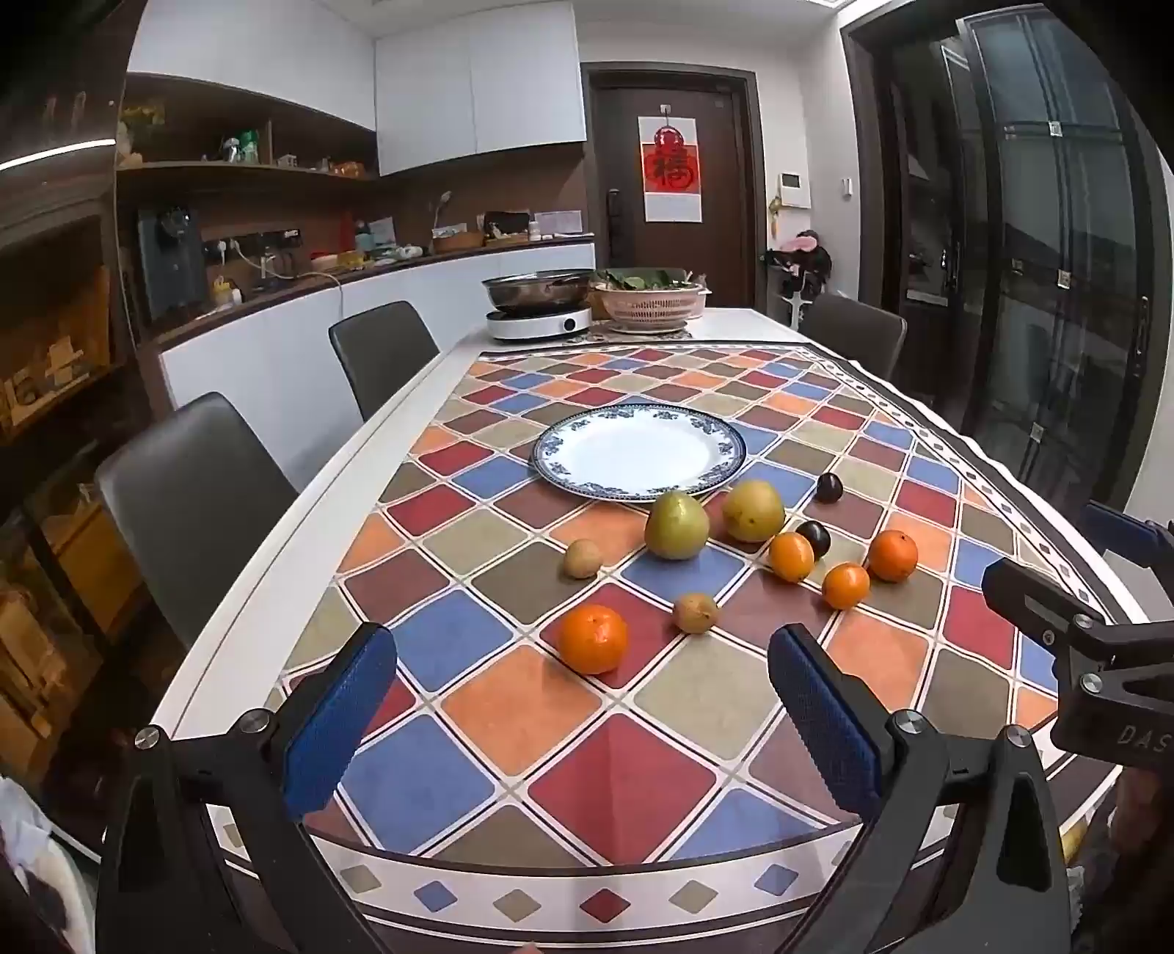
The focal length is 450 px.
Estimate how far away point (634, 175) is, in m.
2.03
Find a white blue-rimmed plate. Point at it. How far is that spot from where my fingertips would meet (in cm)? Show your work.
Where the fingertips would meet: at (581, 616), depth ≈ 13.1 cm
White blue-rimmed plate: at (621, 452), depth ≈ 46.8 cm
Forward = object depth - fingertip depth = 46.8 - 13.1 = 33.7 cm
Right of the fingertips ≈ 4.1 cm
Down from the fingertips ≈ -8.3 cm
Total distance = sqrt(forward^2 + right^2 + down^2) = sqrt(33.7^2 + 4.1^2 + (-8.3)^2) = 34.9 cm
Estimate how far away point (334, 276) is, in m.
1.30
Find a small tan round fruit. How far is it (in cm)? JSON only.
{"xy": [695, 614], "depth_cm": 25.3}
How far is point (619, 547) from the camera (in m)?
0.34
